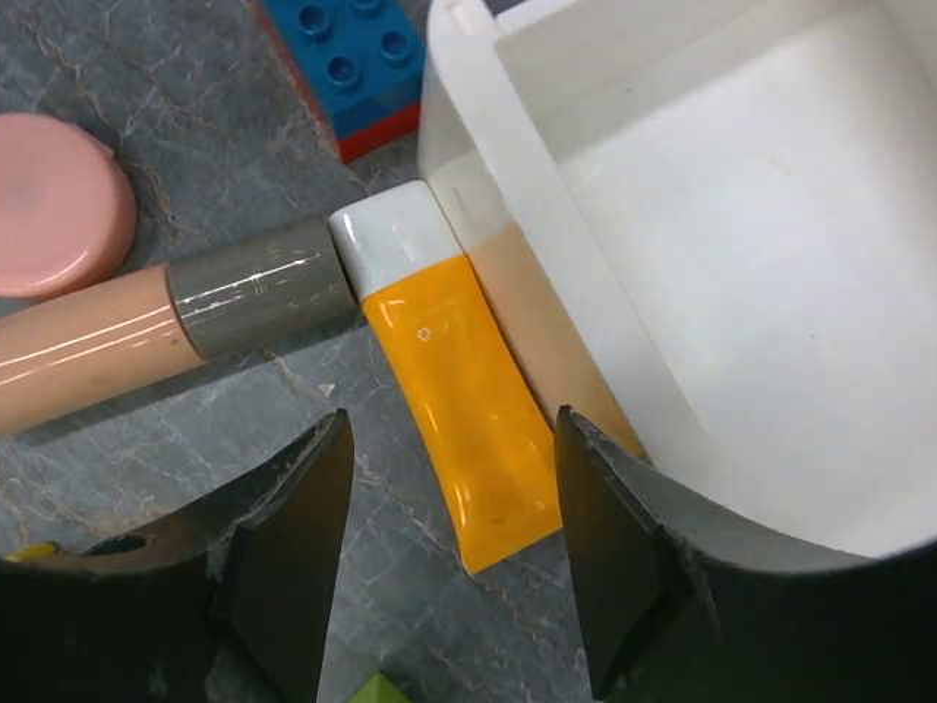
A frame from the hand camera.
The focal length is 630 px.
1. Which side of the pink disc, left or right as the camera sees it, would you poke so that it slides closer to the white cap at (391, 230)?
left
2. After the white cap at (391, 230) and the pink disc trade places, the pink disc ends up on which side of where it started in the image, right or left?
right
